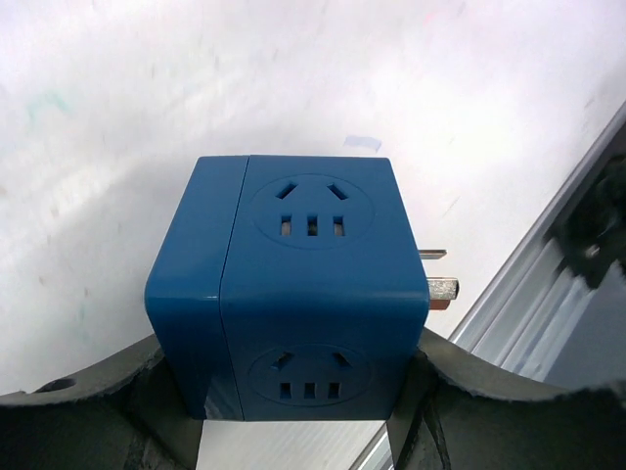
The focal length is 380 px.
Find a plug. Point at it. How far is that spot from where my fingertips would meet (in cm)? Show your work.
Where the fingertips would meet: pixel (298, 301), depth: about 14.8 cm
Plug: pixel (288, 288), depth: about 7.9 cm
Ahead = object depth - fingertip depth = 7.9 - 14.8 = -6.9 cm
Right of the fingertips: about 0.2 cm
Down from the fingertips: about -1.4 cm
Straight-line distance = sqrt(ahead^2 + right^2 + down^2) = sqrt((-6.9)^2 + 0.2^2 + (-1.4)^2) = 7.0 cm
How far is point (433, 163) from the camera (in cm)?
24.8
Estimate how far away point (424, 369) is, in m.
0.084
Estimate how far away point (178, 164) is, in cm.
17.2
